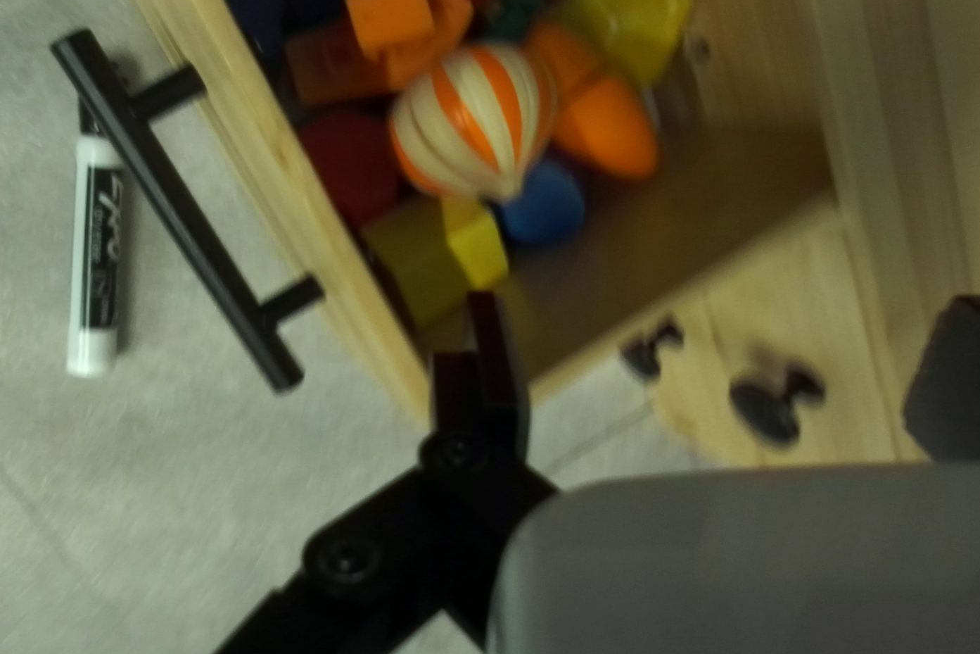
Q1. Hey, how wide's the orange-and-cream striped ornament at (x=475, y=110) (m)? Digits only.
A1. 0.051

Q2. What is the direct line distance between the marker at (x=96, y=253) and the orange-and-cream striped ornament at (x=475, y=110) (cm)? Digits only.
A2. 15.6

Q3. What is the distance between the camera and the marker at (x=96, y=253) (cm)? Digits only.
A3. 28.7

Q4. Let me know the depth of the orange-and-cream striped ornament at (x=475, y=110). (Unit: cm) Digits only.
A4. 22.7

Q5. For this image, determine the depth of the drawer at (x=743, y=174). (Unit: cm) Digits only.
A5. 26.4

